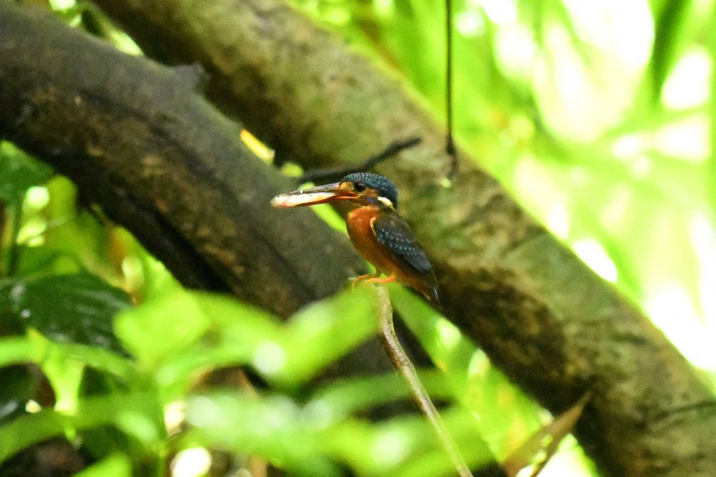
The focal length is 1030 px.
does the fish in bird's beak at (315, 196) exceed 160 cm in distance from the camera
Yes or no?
No
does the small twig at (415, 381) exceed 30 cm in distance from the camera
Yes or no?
Yes
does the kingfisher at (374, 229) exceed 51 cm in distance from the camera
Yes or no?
Yes
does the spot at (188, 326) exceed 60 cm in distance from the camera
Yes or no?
Yes
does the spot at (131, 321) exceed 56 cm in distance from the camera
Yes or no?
Yes
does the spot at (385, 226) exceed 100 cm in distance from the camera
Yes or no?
No
